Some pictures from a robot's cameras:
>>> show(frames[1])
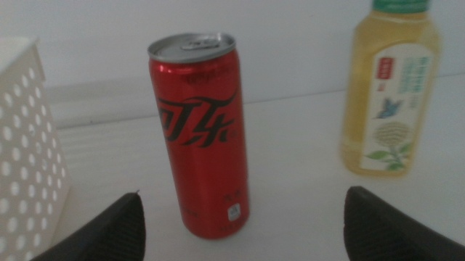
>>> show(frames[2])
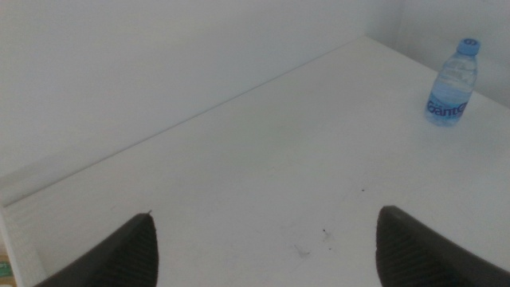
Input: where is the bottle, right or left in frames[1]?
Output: right
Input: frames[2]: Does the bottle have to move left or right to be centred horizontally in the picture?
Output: left
